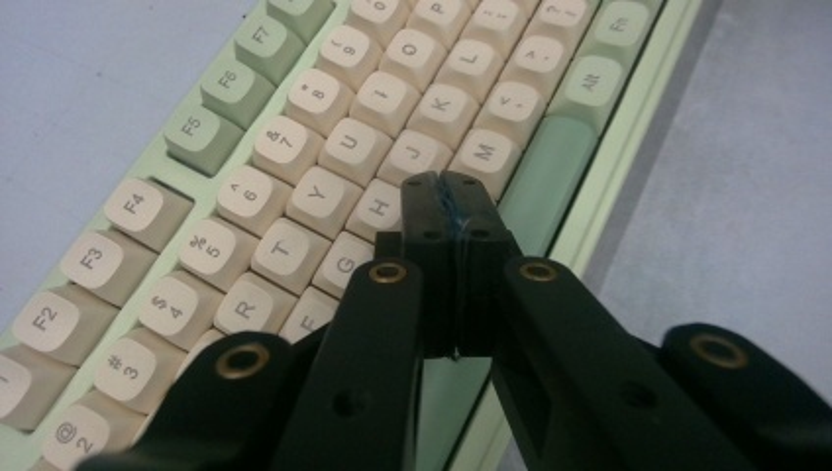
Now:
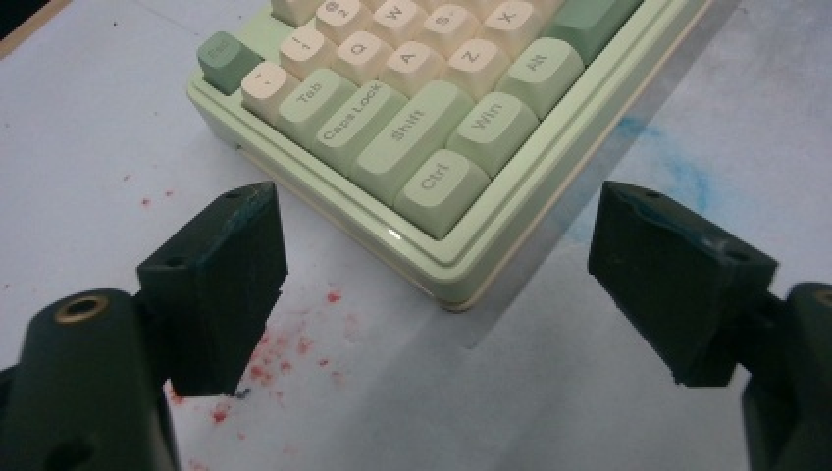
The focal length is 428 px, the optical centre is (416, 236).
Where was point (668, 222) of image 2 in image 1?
on the gripper
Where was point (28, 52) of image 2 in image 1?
out of view
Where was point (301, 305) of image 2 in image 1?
out of view
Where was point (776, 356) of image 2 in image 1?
on the gripper
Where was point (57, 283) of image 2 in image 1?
out of view
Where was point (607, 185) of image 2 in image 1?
on the gripper
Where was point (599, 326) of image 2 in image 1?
out of view
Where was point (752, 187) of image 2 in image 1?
out of view
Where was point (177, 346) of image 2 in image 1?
on the gripper
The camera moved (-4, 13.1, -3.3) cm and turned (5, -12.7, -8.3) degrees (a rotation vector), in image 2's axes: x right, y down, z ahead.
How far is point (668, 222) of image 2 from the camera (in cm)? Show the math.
In image 1: it moves with the camera, so can't triangulate
Depth ≈ 7.9 cm
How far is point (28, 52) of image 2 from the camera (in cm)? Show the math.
In image 1: out of view, so can't triangulate
Depth ≈ 29.0 cm
